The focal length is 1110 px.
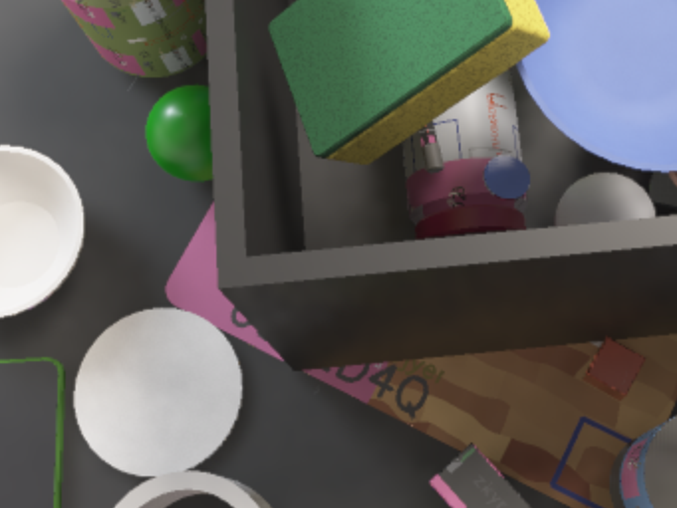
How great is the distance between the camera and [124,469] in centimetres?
63.9

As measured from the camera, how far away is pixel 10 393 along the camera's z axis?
65.2 cm

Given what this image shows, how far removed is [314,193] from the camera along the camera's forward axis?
67.0cm

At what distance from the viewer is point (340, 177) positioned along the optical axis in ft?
2.202

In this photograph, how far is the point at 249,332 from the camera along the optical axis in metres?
0.655

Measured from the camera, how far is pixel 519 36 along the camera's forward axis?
0.453 m

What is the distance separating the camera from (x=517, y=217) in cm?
60.2

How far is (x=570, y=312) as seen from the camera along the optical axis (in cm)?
54.1

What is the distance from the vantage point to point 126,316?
0.666m
